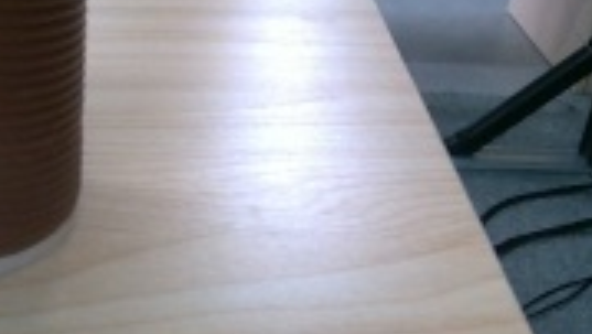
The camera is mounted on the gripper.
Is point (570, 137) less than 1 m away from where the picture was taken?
No.
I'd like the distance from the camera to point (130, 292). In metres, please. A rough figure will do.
0.20
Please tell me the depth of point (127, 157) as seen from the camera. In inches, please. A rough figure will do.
10
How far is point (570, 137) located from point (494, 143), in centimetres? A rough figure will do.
18
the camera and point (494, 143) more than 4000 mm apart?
No.
